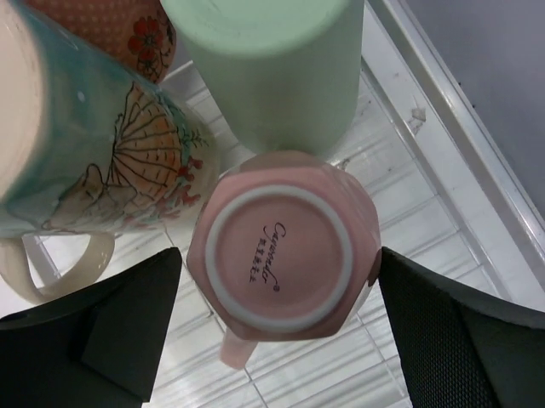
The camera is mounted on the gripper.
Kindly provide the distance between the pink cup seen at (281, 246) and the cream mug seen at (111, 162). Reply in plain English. The distance separating the pink cup seen at (281, 246) and the cream mug seen at (111, 162) is roughly 6.7 cm.
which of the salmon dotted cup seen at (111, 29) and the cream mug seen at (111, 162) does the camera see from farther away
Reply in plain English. Of the salmon dotted cup seen at (111, 29) and the cream mug seen at (111, 162), the one farther from the camera is the salmon dotted cup.
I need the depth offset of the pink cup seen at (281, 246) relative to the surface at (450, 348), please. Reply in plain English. How much farther the pink cup seen at (281, 246) is than the surface at (450, 348) from the camera: 2.5 cm.
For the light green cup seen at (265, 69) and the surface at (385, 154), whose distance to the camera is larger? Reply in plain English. Checking the light green cup seen at (265, 69) against the surface at (385, 154), the farther from the camera turns out to be the surface at (385, 154).
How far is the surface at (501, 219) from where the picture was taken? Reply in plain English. The photo places the surface at (501, 219) at a depth of 25.2 cm.
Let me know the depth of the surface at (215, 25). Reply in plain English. The estimated depth of the surface at (215, 25) from the camera is 9.2 cm.
